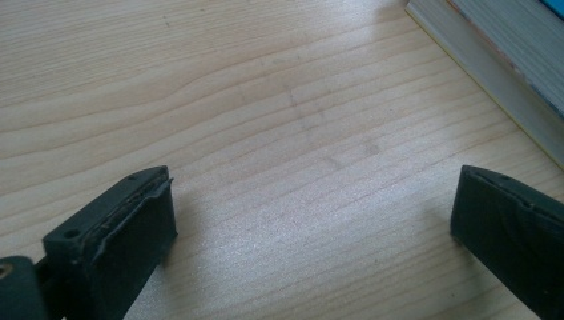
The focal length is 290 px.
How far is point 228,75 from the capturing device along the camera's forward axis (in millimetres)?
127

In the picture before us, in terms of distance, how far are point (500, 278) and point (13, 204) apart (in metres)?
0.15

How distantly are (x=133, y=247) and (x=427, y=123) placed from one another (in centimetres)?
11.1

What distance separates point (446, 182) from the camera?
10.5cm

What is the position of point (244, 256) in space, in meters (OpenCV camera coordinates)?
(-0.013, 0.032, 0.095)

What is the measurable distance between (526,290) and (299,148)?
0.07m

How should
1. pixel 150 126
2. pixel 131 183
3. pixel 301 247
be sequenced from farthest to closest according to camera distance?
pixel 150 126 > pixel 301 247 > pixel 131 183

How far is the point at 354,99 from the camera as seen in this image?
121mm

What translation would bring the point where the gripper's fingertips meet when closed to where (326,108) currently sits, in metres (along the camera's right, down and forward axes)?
(0.009, -0.029, 0.006)

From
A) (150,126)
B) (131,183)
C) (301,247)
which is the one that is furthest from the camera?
(150,126)

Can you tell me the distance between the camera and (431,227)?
9.8cm

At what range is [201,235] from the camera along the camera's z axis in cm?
9.8

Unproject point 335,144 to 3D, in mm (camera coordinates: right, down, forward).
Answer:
(21, -6, 112)

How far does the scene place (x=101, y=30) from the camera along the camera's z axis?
0.14 meters

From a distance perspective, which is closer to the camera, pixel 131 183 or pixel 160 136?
pixel 131 183

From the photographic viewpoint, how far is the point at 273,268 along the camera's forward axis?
0.305ft

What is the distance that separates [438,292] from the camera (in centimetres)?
8.9

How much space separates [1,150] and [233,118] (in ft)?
0.30

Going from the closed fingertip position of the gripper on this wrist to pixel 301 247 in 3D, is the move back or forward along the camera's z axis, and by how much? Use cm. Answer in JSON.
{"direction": "back", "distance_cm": 1.8}

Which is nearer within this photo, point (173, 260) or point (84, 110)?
point (173, 260)

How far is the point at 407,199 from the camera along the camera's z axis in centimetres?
10.2

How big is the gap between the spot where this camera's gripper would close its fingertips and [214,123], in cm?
4.3

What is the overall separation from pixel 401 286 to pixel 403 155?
0.153 feet

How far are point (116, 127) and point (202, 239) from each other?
60 millimetres

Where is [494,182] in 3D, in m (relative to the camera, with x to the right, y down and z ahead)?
(0.054, 0.005, 0.072)

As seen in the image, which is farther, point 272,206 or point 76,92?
point 76,92

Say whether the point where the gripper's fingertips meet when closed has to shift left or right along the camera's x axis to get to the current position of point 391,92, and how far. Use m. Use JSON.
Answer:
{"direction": "right", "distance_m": 0.037}
